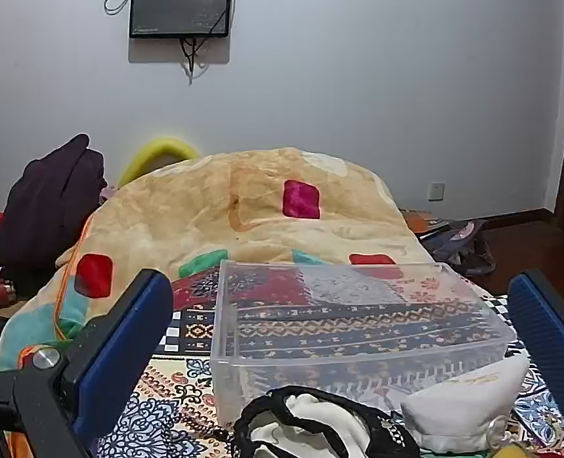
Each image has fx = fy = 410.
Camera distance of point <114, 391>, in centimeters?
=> 8.4
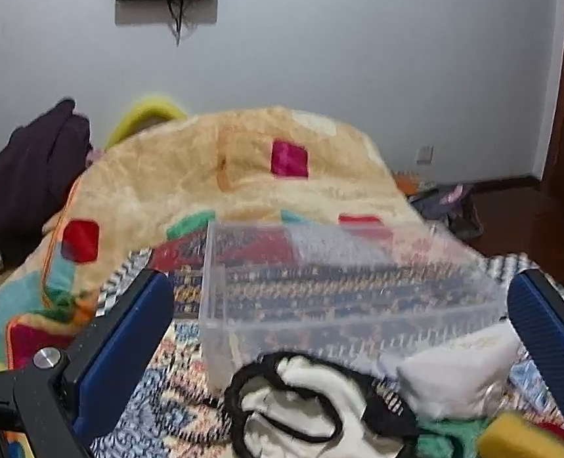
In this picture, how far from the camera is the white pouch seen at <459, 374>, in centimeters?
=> 25.3
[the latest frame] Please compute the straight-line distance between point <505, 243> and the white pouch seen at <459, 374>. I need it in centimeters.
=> 164.1
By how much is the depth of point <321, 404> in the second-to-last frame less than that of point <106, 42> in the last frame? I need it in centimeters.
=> 109.5
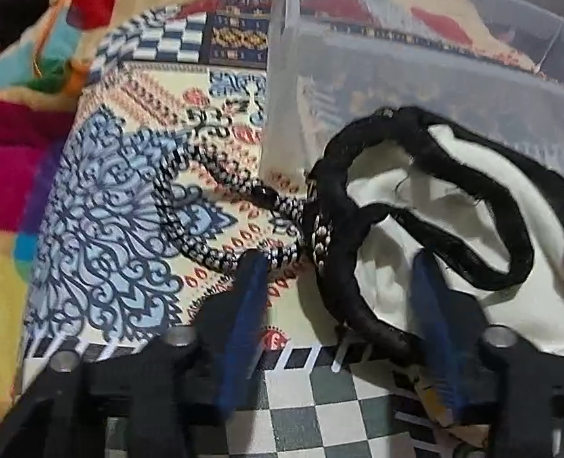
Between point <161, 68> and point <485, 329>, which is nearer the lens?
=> point <485, 329>
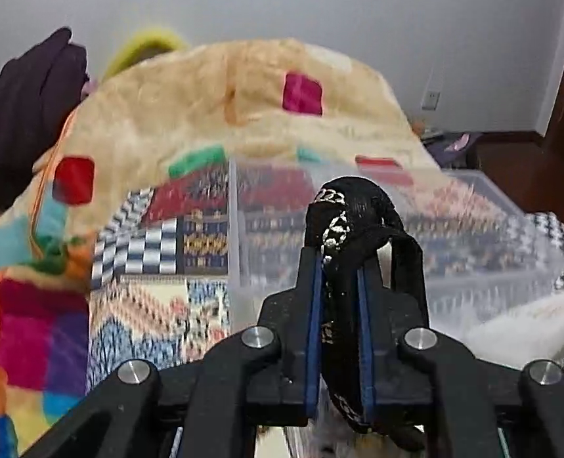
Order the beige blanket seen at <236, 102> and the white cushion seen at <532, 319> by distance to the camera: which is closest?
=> white cushion
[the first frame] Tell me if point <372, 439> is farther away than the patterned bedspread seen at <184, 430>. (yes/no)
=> No
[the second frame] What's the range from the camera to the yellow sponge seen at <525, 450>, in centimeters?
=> 19.4
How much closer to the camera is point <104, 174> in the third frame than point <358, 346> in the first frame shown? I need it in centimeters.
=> 24.6
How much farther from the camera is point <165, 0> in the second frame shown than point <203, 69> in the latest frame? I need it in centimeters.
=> 60.4
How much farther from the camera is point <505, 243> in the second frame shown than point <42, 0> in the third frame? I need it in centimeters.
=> 110.6
